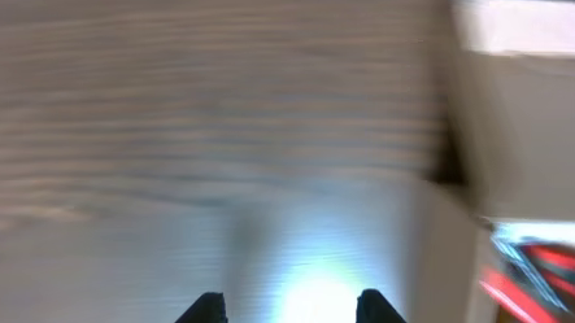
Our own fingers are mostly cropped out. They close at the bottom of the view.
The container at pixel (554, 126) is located 10.0 inches from the end effector's fingertips.
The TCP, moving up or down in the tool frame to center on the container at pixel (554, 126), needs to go 0.9 inches down.
